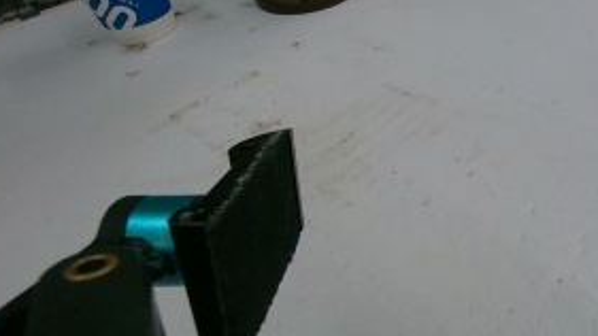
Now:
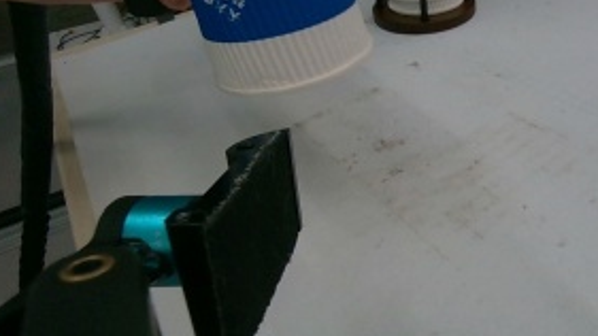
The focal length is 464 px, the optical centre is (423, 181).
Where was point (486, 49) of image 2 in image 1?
[367, 24]
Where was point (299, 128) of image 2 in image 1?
[174, 119]
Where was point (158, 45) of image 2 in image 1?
[20, 45]
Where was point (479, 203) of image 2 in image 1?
[351, 173]
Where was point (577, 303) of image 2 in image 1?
[436, 254]
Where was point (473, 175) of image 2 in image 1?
[347, 147]
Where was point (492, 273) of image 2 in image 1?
[360, 237]
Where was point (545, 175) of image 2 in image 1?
[415, 140]
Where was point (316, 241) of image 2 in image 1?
hidden
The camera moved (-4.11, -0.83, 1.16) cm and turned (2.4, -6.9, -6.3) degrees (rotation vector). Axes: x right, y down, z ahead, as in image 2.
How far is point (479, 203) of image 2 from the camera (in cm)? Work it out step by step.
Match in image 1: (351, 173)
Lens distortion: small
Corrected for the turn = (351, 173) rotated by (-2.4, 6.9, 6.3) degrees = (408, 188)
Parallax in x = 408 - 479 = -71 px
Pixels from centre = 408 - 423 = -15 px
Depth = (focal length * move right - pixels from centre * move ahead) / parallax = (464 * (-4.11) - (-15) * 1.16) / (-71) = (-1907.04 - (-17.4)) / (-71) = -1889.64 / (-71) = 26.6 cm
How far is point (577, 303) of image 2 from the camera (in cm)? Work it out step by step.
Match in image 1: (436, 254)
Lens distortion: small
Corrected for the turn = (436, 254) rotated by (-2.4, 6.9, 6.3) degrees = (483, 279)
Parallax in x = 483 - 577 = -94 px
Pixels from centre = 483 - 423 = 60 px
Depth = (focal length * move right - pixels from centre * move ahead) / parallax = (464 * (-4.11) - 60 * 1.16) / (-94) = (-1907.04 - 69.6) / (-94) = -1976.64 / (-94) = 21.0 cm
